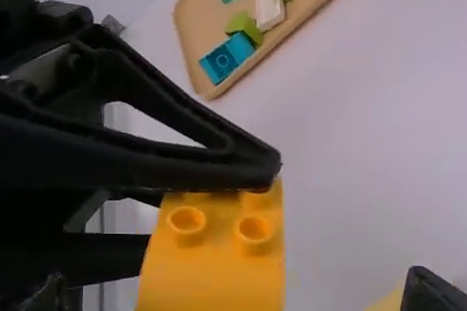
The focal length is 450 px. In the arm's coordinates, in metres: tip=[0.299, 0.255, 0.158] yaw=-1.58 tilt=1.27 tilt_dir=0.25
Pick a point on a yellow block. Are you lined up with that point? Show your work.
Yellow block: at (211, 285)
Where the gripper would land if it went straight down: (235, 294)
Gap right in the image ≈ -0.003 m
Gap up in the image ≈ 0.001 m
Image right, in the arm's axes = (cos(yaw), sin(yaw)) = (cos(-1.58), sin(-1.58)) = (-0.009, -1.000)
Image up, in the arm's axes = (-sin(yaw), cos(yaw)) = (1.000, -0.009)
Move = gap right × image right + gap up × image up = -0.003 × (-0.009, -1.000) + 0.001 × (1.000, -0.009) = (0.001, 0.003) m
Target = tip + move = (0.299, 0.255) + (0.001, 0.003) = (0.300, 0.258) m
Length of the move = √(0.001² + 0.003²) = 0.003 m
Lined up (within 0.02 m)? 0.003 < 0.02, so yes
